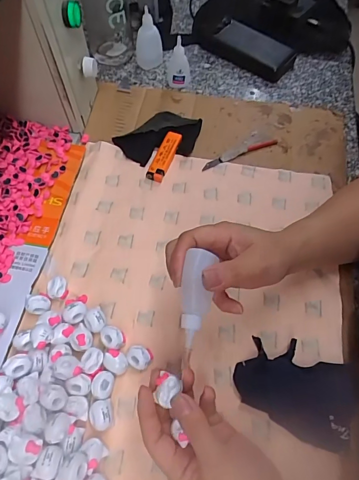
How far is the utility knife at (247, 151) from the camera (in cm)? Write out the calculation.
Opposite edges: (203, 167), (277, 140)
Actual size across the view ≈ 11.2 cm
Size in the image = sqrt((277 - 203)^2 + (167 - 140)^2) = 79 px
Focal length ≈ 360 px
Depth = focal length * actual size / size in the image = 360 * 11.2 / 79 = 51.0 cm
